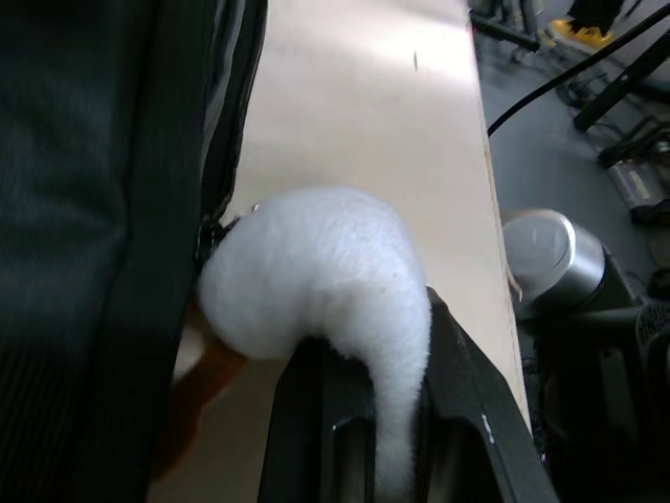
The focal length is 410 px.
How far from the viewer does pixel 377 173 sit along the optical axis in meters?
0.130

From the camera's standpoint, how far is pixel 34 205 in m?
0.066

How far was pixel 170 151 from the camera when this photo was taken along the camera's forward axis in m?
0.078

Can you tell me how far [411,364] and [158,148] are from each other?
0.059 m

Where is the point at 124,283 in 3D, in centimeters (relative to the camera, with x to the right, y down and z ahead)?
(-3.7, 0.6, 7.3)

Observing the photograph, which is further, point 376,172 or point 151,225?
point 376,172

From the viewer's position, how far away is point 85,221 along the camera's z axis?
7.1cm

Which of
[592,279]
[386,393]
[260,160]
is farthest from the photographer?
[592,279]

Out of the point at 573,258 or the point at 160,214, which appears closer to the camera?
the point at 160,214

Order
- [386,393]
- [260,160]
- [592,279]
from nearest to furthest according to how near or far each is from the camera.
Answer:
[386,393] → [260,160] → [592,279]

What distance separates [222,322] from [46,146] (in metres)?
0.042

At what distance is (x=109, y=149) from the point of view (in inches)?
2.91

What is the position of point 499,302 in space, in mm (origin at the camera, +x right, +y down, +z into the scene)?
(47, 15, 118)

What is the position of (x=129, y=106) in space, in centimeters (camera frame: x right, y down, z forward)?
(-3.8, -2.7, 7.7)

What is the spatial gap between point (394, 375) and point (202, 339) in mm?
42

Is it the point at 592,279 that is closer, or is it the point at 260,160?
the point at 260,160

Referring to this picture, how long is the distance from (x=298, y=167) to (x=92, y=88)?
0.190 feet

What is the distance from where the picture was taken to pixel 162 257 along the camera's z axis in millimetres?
74

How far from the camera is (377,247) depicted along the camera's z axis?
65 millimetres

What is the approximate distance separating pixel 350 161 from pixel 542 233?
251mm

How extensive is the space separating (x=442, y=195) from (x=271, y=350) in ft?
0.268

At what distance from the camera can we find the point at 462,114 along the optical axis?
0.156m

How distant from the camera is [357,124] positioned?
0.139m
